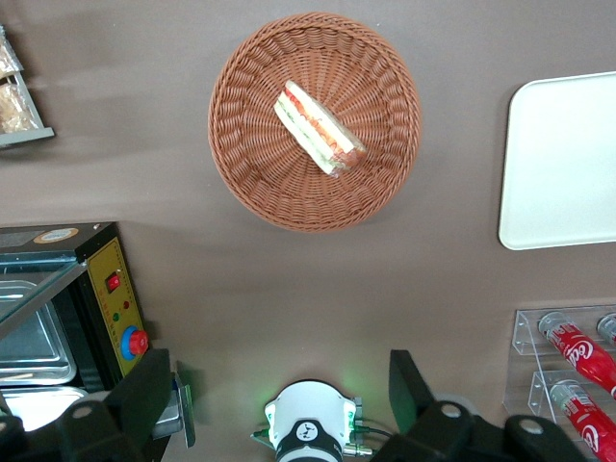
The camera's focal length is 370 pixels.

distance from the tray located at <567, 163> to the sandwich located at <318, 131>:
40.3 centimetres
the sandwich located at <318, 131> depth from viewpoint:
47.0 centimetres
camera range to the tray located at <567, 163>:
57.5 centimetres
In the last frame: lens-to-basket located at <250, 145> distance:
56.8 centimetres
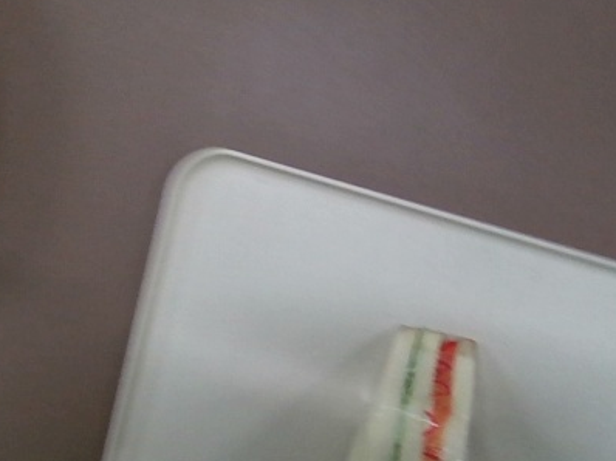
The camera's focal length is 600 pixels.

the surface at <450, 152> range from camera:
36.1 centimetres
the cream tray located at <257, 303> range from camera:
38.2 centimetres
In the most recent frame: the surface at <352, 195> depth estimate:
37.0 centimetres
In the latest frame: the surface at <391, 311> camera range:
37.1 centimetres
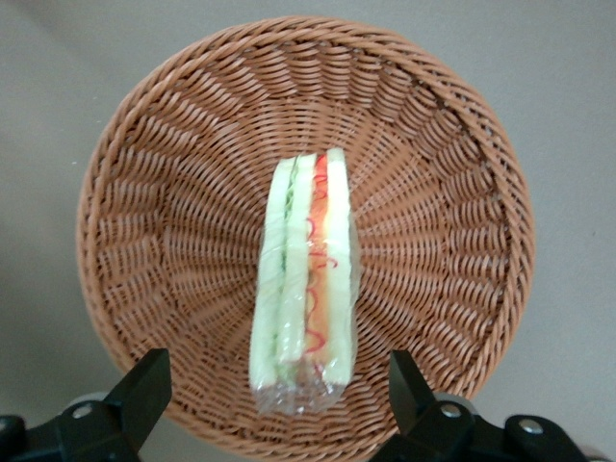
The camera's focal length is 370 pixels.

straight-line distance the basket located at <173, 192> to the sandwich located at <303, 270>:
14.1 centimetres
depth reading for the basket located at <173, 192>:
28.1 centimetres
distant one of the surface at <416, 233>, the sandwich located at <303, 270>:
the surface at <416, 233>
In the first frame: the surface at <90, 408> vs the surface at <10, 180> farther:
the surface at <10, 180>
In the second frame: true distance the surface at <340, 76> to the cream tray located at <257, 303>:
14.9 centimetres
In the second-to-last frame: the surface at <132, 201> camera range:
38.9 centimetres
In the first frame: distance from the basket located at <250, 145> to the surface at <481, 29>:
36.2 centimetres
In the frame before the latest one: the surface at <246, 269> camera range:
38.1 centimetres
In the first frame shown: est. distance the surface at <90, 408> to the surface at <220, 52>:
52.8 centimetres
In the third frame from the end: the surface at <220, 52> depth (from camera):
52.8 centimetres
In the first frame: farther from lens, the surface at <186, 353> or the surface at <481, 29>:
the surface at <186, 353>
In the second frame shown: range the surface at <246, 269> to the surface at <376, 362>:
10.1 centimetres
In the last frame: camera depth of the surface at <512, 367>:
30.0 centimetres
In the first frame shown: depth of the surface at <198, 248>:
64.8 centimetres
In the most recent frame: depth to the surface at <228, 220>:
27.7 centimetres
